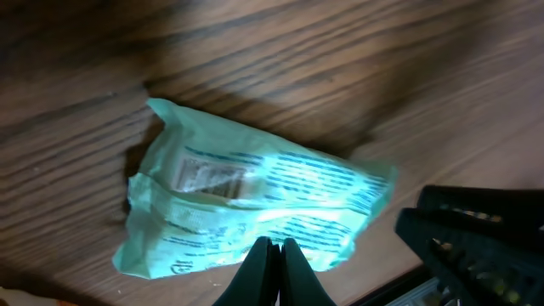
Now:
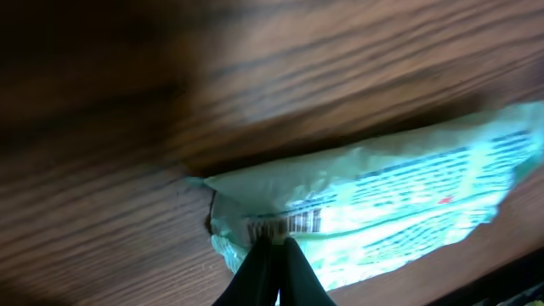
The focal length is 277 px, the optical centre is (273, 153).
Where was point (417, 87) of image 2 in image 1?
[316, 88]
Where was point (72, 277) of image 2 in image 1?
[45, 253]
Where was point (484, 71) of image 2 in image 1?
[373, 73]
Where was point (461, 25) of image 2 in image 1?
[339, 39]
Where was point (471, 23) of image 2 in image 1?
[347, 38]
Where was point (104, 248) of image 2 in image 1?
[70, 227]
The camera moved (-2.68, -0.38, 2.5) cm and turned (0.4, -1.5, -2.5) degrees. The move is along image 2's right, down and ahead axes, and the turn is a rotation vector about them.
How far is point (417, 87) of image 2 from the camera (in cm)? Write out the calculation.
In image 1: (316, 88)
Lens distortion: small
Corrected for the turn = (316, 88) rotated by (-0.4, 1.5, 2.5) degrees = (326, 92)
Disparity in x = 326 - 417 = -91 px
Pixels from centre = 326 - 273 = 53 px
Depth = (focal length × move right - pixels from centre × move ahead) / disparity = (277 × (-2.68) - 53 × 2.5) / (-91) = (-742.36 - 132.5) / (-91) = -874.86 / (-91) = 9.6 cm
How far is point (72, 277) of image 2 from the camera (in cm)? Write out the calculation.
In image 1: (45, 253)
Lens distortion: small
Corrected for the turn = (45, 253) rotated by (-0.4, 1.5, 2.5) degrees = (52, 243)
Disparity in y = 243 - 277 = -34 px
Pixels from centre = 243 - 153 = 90 px
Depth = (focal length × move down - pixels from centre × move ahead) / disparity = (277 × (-0.38) - 90 × 2.5) / (-34) = (-105.26 - 225) / (-34) = -330.26 / (-34) = 9.7 cm
